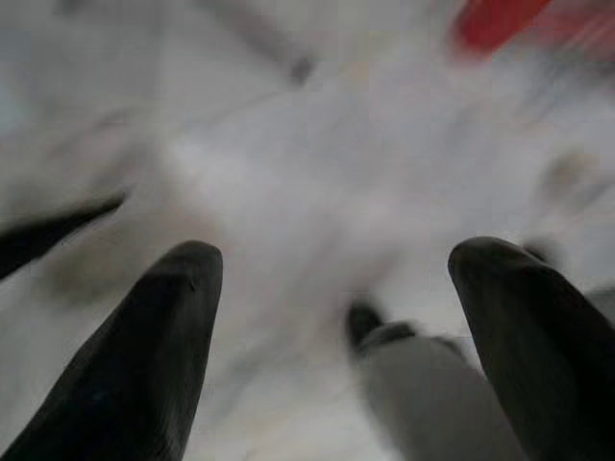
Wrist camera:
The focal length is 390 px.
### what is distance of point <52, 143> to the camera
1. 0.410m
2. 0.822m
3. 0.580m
2.

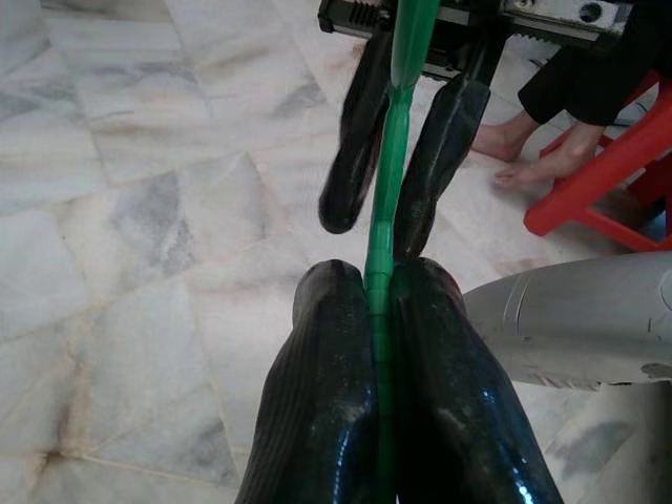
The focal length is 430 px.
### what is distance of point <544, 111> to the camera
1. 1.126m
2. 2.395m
1.

